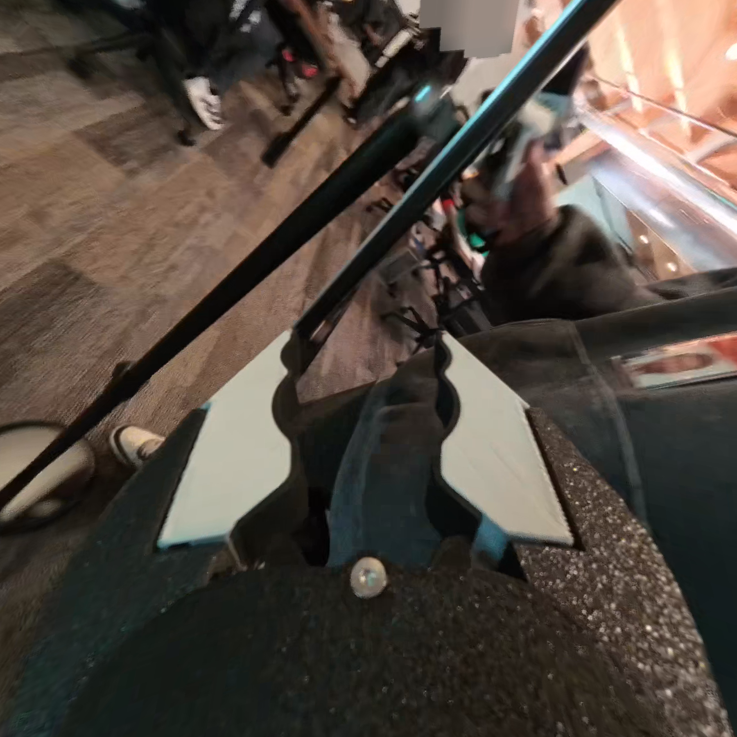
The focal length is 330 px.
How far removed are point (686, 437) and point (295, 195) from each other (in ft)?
8.066

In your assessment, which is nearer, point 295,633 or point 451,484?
point 295,633

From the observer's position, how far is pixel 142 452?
895 millimetres

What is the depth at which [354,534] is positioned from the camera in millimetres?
279

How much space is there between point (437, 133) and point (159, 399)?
112.2 cm

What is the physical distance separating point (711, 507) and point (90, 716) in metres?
0.249

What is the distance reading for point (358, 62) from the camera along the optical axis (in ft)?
6.573

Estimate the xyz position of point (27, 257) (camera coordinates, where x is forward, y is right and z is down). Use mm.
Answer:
(918, -943, -309)

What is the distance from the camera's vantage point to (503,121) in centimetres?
29.2

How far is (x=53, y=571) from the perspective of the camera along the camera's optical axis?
2.405 feet

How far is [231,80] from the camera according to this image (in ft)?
5.625

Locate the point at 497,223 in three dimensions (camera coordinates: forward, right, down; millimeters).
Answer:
(381, 151, -170)

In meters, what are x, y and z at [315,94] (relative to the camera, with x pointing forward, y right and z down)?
(3.370, -0.546, -2.836)

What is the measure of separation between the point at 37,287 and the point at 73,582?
1237 mm

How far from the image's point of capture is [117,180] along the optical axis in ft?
4.023

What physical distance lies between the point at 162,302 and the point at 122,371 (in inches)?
12.21

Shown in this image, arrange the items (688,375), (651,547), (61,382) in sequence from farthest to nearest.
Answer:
1. (61,382)
2. (688,375)
3. (651,547)

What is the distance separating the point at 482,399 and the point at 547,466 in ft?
0.083

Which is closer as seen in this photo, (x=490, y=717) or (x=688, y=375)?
(x=490, y=717)

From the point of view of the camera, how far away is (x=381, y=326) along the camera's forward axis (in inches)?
95.66

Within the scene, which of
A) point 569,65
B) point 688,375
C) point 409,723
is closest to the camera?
point 409,723

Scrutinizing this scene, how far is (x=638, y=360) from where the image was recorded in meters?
0.261
